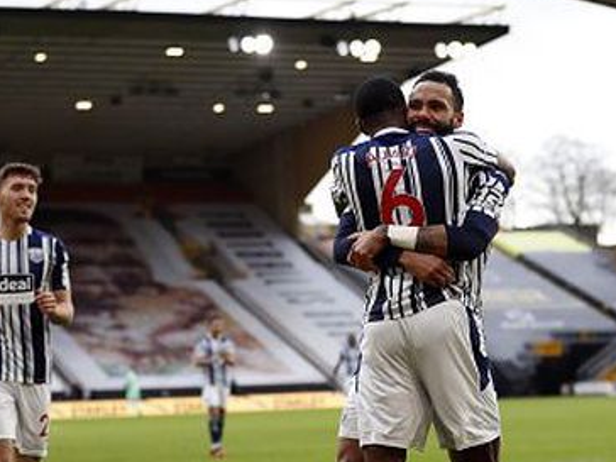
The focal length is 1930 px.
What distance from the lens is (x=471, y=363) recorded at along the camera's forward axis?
7.76 m

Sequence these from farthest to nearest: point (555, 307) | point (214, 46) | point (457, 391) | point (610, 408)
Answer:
point (555, 307) > point (214, 46) > point (610, 408) > point (457, 391)

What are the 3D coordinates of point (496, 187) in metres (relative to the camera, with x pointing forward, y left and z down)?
(7.88, -0.77, -0.18)

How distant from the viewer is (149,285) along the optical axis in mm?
60728

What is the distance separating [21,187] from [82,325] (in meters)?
47.3

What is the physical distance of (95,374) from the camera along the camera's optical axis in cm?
5473

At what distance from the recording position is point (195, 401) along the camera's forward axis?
53.5 meters

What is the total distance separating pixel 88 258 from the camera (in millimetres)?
61300

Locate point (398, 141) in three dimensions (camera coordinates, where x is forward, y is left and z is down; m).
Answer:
(7.80, -0.37, -0.36)

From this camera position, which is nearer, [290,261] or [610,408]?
[610,408]

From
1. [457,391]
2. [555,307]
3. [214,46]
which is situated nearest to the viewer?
[457,391]

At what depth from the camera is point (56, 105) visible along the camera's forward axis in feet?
188

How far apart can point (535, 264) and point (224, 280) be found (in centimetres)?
1177

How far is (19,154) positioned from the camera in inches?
2577

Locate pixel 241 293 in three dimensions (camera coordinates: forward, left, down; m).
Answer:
(61.27, 2.11, 1.98)

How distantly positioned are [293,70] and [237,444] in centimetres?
2506

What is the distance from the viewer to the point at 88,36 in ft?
159

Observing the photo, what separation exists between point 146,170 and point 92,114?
26.9 feet

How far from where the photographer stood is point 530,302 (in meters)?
62.4

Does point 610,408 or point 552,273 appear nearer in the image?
point 610,408

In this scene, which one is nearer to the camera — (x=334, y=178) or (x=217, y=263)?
(x=334, y=178)

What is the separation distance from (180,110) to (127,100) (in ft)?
7.67

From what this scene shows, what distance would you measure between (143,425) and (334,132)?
2314cm
